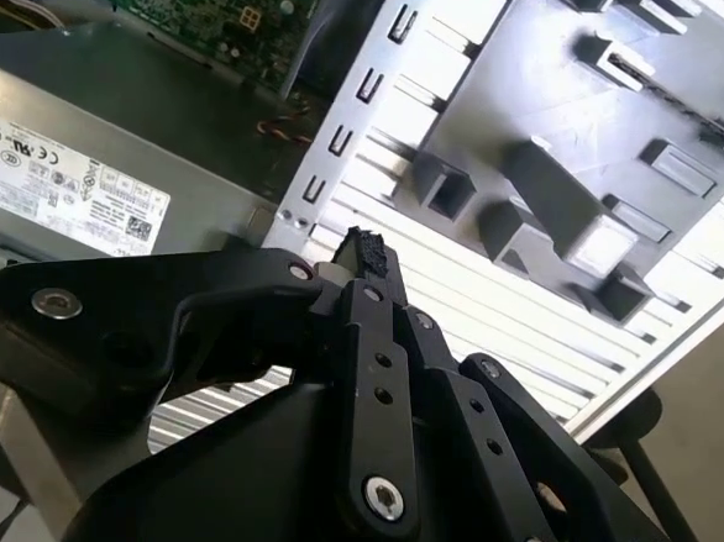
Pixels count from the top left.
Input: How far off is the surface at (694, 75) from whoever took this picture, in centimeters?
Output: I'd say 32.4 cm.
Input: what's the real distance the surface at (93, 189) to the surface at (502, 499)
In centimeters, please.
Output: Around 20.7 cm, point to point.
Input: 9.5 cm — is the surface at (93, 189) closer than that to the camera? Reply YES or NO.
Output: NO
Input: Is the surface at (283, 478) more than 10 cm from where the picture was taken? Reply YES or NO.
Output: NO
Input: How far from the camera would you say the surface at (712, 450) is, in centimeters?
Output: It's 174.1 cm away.
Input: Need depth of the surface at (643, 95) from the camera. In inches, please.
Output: Estimated at 13.0 in.
